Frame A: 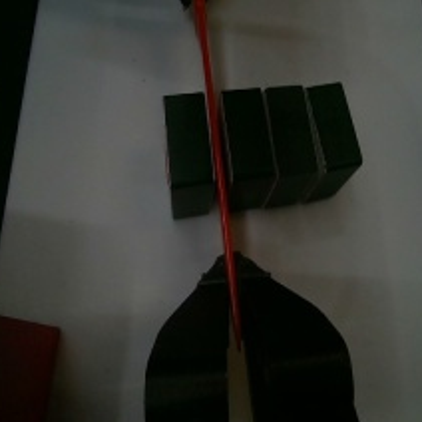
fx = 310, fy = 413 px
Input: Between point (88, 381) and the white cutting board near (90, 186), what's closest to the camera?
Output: point (88, 381)
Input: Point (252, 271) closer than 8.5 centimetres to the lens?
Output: no
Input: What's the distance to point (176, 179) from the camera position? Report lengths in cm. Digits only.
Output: 12.5
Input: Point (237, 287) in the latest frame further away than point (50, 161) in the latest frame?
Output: no
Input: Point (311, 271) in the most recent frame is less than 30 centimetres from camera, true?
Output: yes
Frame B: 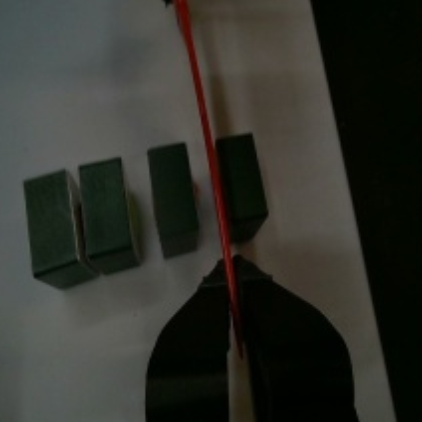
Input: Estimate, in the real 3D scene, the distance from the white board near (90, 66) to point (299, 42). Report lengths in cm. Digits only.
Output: 12.7
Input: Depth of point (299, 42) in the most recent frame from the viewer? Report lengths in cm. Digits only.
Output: 19.3
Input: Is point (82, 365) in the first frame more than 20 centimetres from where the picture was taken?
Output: no
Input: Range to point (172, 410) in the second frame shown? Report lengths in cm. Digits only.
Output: 7.0
